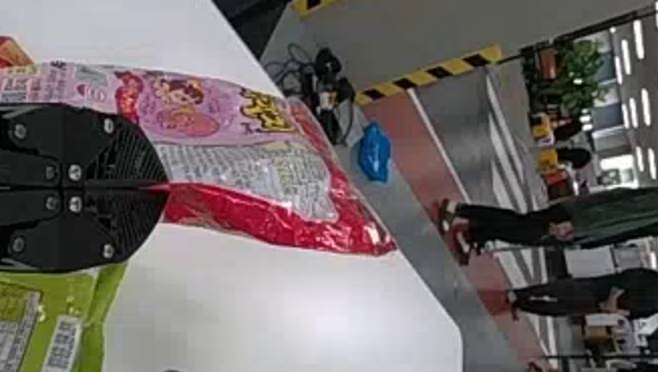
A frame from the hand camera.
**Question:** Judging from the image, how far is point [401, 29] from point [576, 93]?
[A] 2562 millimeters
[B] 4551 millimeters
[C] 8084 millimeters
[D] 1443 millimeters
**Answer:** C

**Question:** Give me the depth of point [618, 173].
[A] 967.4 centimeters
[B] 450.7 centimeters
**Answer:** A

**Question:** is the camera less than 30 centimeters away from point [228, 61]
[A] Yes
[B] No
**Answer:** B

